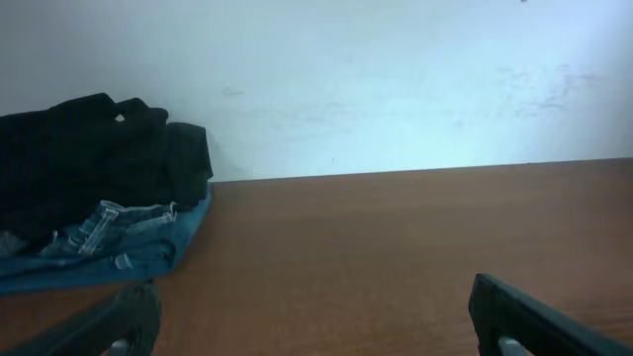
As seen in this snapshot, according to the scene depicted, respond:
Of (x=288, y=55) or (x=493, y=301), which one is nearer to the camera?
(x=493, y=301)

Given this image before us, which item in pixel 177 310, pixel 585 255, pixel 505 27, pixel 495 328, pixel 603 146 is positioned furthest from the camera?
pixel 603 146

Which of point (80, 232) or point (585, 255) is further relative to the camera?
point (585, 255)

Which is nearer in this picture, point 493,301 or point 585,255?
point 493,301

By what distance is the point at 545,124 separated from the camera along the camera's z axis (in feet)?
2.27

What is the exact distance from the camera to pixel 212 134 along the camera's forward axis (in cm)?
59.1

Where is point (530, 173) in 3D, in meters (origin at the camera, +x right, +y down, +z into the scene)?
(0.457, -0.012, 0.682)

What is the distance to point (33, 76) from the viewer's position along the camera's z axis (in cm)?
50.7

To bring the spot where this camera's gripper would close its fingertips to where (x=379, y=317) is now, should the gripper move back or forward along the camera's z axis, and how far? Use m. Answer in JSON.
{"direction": "forward", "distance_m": 0.244}

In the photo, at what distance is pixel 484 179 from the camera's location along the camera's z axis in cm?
65.3

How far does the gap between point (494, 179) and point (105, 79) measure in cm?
74.2

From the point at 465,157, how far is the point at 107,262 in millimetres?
671

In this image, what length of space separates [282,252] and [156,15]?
41.8 centimetres

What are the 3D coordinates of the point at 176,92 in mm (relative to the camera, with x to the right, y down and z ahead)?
(-243, -149, 551)

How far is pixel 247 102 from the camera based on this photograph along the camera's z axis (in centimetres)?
57.8

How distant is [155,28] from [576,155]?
0.91 meters

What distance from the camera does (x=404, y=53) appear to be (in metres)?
0.59

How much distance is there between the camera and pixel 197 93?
21.96 inches

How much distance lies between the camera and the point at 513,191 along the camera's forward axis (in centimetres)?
60.9

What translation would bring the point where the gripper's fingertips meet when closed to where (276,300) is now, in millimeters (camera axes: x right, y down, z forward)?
(-45, 102, 265)

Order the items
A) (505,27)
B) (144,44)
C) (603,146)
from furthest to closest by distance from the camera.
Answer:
(603,146), (505,27), (144,44)

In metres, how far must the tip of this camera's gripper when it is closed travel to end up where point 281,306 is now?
0.28

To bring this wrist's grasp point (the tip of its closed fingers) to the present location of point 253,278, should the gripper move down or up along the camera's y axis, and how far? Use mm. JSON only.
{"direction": "down", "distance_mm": 87}

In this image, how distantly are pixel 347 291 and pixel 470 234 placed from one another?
0.22 meters

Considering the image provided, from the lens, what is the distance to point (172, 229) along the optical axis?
0.40 meters

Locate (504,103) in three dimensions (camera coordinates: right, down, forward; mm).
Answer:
(388, -156, 658)

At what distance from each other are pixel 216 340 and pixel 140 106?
1.158 feet
